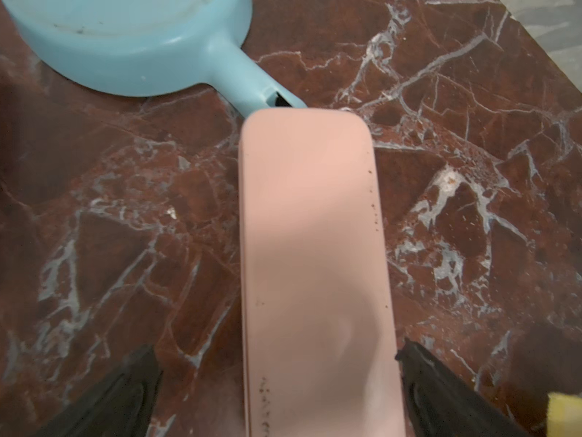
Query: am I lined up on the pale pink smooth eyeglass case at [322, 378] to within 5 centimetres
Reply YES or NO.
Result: YES
